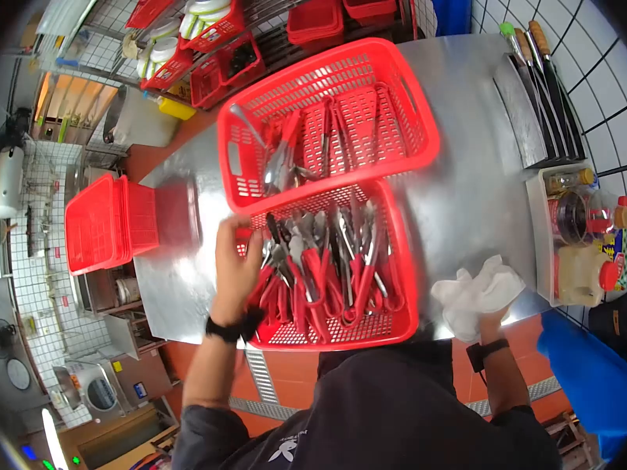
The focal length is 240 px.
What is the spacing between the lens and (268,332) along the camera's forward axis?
573 millimetres

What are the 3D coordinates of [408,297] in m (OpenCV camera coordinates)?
(0.180, 0.117, 0.421)

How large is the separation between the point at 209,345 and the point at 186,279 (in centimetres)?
62.1

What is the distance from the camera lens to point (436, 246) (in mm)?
499

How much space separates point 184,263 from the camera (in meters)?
0.843

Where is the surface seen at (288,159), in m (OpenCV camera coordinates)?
(-0.060, -0.183, 0.561)

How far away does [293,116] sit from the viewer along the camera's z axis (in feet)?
1.906

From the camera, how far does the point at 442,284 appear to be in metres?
0.470

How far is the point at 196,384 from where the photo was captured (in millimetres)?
304

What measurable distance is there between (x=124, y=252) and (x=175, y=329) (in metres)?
0.425

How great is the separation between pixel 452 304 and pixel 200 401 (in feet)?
1.773

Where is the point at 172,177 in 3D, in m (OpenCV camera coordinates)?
(-0.606, -0.253, 0.887)

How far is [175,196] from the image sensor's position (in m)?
0.871

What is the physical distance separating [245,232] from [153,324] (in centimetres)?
87.8

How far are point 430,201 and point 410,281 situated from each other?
0.199 m

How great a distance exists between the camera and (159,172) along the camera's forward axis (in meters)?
0.914

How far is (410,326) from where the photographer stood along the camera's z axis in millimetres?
416

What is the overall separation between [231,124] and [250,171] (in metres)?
0.139
